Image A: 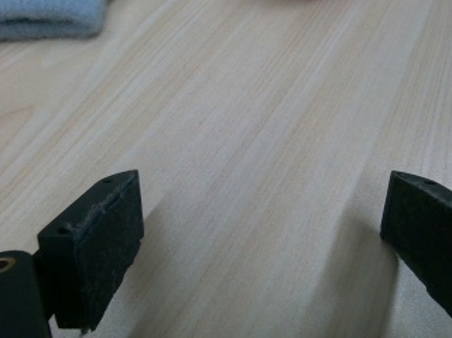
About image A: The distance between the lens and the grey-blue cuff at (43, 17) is 14 cm.
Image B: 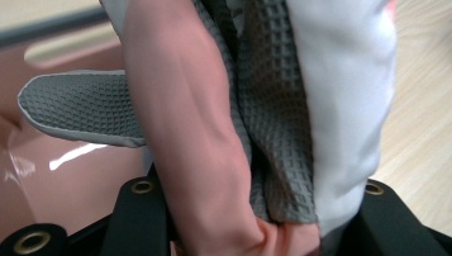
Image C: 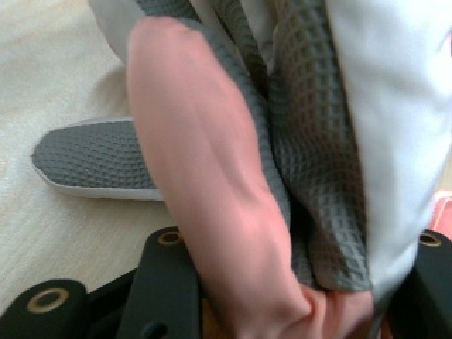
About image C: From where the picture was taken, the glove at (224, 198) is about 6 cm away.
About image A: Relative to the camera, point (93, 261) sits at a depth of 6 cm.
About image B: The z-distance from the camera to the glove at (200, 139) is 6 cm.
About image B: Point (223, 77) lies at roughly 6 cm from the camera.
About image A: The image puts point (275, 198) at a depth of 11 cm.
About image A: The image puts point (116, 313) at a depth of 9 cm.
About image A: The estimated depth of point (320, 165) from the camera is 11 cm.
